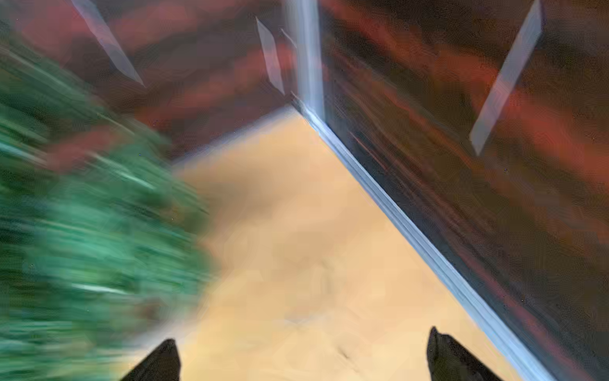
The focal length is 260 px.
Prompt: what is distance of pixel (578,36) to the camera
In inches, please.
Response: 6.8

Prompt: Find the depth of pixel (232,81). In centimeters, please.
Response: 48.3

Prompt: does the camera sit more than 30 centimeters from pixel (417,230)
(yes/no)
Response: Yes.

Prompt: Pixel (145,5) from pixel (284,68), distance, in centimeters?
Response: 23.7

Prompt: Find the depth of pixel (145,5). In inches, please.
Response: 14.2

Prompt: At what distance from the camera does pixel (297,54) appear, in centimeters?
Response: 50.3

